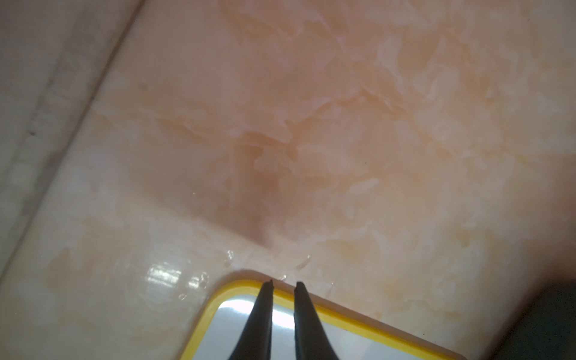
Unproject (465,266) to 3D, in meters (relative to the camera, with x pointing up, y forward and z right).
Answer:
(-0.057, 0.135, 0.121)

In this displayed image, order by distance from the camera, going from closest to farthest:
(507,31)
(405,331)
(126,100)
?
1. (126,100)
2. (507,31)
3. (405,331)

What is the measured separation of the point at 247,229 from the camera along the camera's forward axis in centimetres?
10.7

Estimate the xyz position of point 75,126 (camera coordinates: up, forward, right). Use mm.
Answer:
(20, 87, -91)

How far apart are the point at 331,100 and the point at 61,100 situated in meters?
0.12

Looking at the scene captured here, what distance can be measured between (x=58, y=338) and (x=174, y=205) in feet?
0.29

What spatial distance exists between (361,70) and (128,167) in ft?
0.39

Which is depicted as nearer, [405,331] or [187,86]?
[187,86]

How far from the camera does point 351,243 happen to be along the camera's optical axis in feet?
0.39

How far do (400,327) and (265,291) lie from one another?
0.370 feet

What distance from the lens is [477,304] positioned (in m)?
0.14

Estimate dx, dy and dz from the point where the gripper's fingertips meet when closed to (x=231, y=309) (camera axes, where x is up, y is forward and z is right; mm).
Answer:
(-20, 19, -30)

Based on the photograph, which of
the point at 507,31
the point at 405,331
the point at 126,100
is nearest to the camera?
the point at 126,100

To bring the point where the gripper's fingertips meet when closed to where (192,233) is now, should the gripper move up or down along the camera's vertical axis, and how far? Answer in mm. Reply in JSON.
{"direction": "up", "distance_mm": 23}

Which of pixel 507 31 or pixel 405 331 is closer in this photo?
pixel 507 31

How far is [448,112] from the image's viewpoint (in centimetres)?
11.3

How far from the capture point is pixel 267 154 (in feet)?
0.34

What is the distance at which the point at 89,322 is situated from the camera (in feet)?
0.34

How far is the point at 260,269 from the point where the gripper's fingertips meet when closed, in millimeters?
22

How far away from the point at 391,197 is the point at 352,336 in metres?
0.09

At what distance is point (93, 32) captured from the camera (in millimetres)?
81

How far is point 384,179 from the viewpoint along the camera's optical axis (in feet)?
0.38

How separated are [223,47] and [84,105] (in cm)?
6.4

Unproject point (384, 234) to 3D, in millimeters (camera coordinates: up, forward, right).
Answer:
(-33, 121, 60)

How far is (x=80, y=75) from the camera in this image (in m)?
0.08

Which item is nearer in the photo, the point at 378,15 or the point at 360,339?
the point at 378,15

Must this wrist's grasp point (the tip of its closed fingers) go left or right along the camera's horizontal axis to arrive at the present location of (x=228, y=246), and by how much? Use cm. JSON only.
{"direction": "left", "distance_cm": 3.0}
